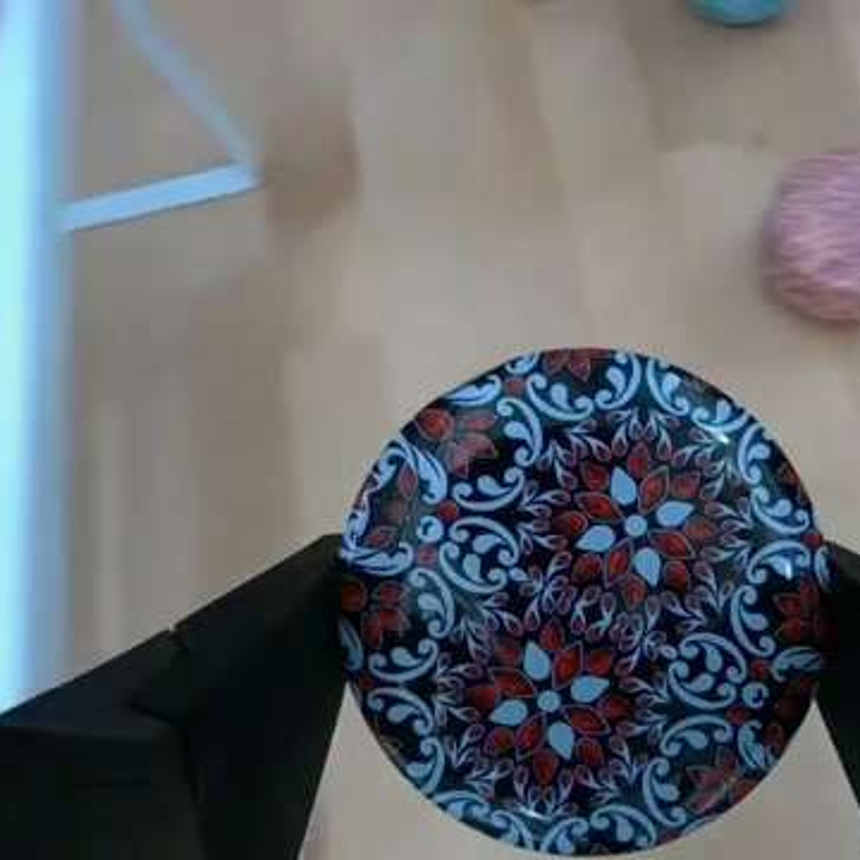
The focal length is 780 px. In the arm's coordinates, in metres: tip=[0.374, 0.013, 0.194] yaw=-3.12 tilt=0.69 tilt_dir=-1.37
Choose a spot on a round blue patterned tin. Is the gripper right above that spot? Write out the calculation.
Round blue patterned tin: at (586, 564)
Spot straight below the gripper: (573, 572)
Gap right in the image ≈ 0.003 m
Gap up in the image ≈ -0.001 m
Image right, in the arm's axes = (cos(yaw), sin(yaw)) = (cos(-3.12), sin(-3.12)) = (-1.000, -0.022)
Image up, in the arm's axes = (-sin(yaw), cos(yaw)) = (0.022, -1.000)
Move = gap right * image right + gap up * image up = 0.003 * (-1.000, -0.022) + (-0.001) * (0.022, -1.000) = (-0.003, 0.001) m
New position = tip + move = (0.374, 0.013) + (-0.003, 0.001) = (0.371, 0.014) m
Distance to move = sqrt((-0.003)^2 + 0.001^2) = 0.003 m
Lined up (within 0.02 m)? 0.003 < 0.02, so yes
